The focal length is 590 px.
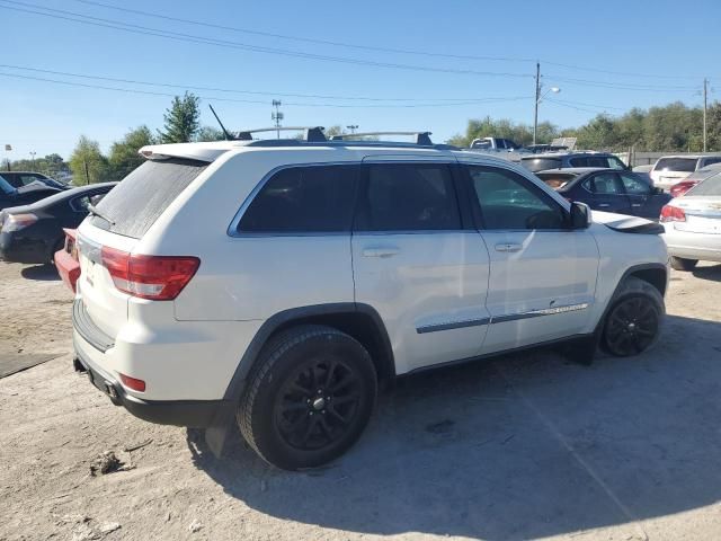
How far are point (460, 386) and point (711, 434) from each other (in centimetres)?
167

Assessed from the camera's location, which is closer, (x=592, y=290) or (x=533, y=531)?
(x=533, y=531)

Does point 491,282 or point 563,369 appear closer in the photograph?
point 491,282

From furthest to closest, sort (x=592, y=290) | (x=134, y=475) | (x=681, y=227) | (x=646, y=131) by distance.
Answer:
(x=646, y=131) > (x=681, y=227) > (x=592, y=290) > (x=134, y=475)

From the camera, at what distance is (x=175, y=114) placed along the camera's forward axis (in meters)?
36.4

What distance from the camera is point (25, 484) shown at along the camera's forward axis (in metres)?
3.27

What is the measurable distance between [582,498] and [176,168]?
284 cm

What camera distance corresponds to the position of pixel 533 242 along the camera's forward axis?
4.17 metres

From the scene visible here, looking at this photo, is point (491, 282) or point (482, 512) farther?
point (491, 282)

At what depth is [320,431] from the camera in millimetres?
3412

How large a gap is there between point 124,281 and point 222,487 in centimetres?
124

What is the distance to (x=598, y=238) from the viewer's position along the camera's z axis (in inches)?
181

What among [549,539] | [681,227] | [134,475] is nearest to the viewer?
[549,539]

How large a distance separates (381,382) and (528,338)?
1230 millimetres

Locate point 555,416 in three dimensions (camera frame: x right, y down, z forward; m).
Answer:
(1.32, 0.99, 4.02)

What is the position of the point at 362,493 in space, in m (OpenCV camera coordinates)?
(0.01, 1.19, 3.18)

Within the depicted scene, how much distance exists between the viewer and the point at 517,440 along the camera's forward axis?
3.71 m

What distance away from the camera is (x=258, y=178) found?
10.5 ft

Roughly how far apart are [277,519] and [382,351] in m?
1.12

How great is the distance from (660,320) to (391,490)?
3173mm

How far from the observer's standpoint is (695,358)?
5.08 metres

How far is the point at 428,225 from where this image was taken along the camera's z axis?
375 cm

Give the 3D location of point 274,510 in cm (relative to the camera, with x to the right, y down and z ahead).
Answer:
(-44, 122, 304)
